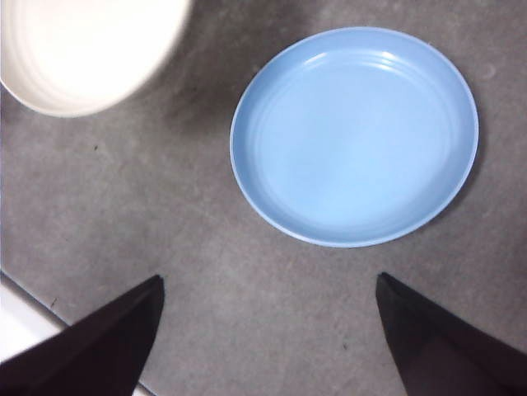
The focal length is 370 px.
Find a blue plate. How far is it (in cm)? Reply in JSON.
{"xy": [356, 136], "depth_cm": 32.4}
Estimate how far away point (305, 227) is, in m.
0.30
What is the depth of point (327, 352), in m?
0.28
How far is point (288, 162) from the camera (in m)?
0.33
